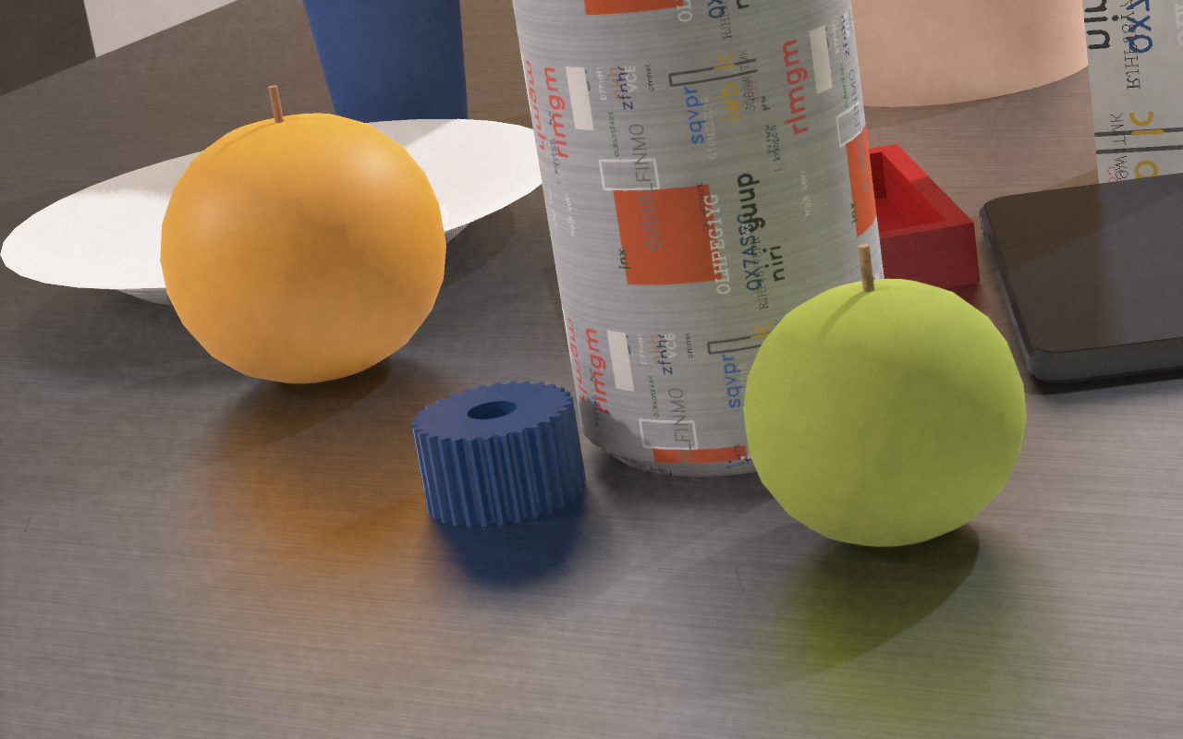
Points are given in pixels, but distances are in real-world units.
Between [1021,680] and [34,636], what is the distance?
0.231 metres

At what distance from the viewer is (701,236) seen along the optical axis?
0.599 metres

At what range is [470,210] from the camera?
2.825ft

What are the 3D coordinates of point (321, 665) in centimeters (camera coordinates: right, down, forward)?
(-5.8, 6.4, 55.7)

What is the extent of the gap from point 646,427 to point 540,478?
29 mm

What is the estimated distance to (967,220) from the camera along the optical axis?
2.401ft

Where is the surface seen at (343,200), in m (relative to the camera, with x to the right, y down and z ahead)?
(-0.067, -0.046, 0.702)

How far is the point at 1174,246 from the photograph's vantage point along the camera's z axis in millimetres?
713

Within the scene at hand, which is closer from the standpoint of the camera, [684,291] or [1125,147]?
[684,291]

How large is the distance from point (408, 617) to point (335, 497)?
84 mm

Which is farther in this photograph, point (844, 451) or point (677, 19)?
point (677, 19)

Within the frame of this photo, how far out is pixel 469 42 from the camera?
1169 mm

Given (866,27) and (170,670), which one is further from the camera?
(866,27)

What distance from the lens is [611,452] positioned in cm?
63.4

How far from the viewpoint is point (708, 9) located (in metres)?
0.582

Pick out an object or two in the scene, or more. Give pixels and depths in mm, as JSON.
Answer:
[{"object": "gear", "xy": [499, 454], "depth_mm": 613}]

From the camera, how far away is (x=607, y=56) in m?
0.590

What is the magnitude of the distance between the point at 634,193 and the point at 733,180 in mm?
23
